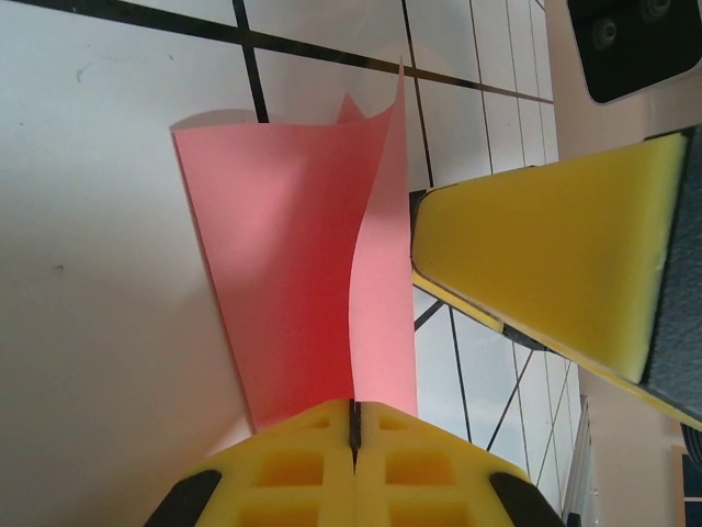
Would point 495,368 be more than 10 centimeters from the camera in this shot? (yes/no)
Yes.
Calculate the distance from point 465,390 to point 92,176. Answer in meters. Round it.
Around 0.19 meters.
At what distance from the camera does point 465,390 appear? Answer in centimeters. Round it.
Around 22 centimeters.
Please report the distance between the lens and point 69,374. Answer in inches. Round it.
Around 3 inches.
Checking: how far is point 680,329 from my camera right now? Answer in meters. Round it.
Around 0.06 meters.
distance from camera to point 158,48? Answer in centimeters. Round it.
Around 9 centimeters.
